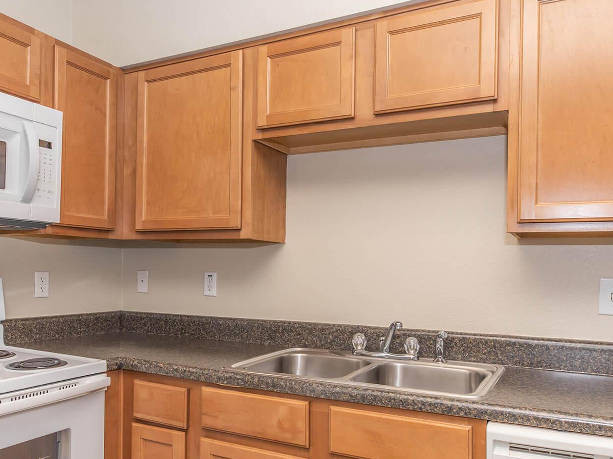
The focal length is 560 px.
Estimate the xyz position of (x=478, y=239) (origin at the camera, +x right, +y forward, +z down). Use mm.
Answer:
(619, 2074, 41)

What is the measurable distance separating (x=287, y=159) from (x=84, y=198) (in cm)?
86

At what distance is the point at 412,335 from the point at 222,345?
82 cm

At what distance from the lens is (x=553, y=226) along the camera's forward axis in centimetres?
171

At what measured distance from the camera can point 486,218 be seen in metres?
2.06

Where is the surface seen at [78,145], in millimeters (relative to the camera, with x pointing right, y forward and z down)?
(-925, 2238, -336)

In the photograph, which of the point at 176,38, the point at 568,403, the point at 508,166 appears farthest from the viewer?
the point at 176,38

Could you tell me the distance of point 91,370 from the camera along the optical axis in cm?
185

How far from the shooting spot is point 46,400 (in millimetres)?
1631

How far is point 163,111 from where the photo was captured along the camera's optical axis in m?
2.36

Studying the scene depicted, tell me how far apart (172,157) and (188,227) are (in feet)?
1.00

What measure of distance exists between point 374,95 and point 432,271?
687 mm

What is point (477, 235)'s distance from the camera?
2.07 metres

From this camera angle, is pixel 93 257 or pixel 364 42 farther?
pixel 93 257

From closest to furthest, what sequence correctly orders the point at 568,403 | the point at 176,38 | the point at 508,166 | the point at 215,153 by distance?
1. the point at 568,403
2. the point at 508,166
3. the point at 215,153
4. the point at 176,38

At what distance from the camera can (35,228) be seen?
2062mm

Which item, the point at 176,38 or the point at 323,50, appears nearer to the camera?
the point at 323,50

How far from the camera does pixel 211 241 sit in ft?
8.40

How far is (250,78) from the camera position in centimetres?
218

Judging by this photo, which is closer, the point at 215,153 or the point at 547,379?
the point at 547,379

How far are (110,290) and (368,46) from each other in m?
1.75

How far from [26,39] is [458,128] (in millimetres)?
1604

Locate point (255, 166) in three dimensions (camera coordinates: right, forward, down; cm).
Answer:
(-20, 218, -24)
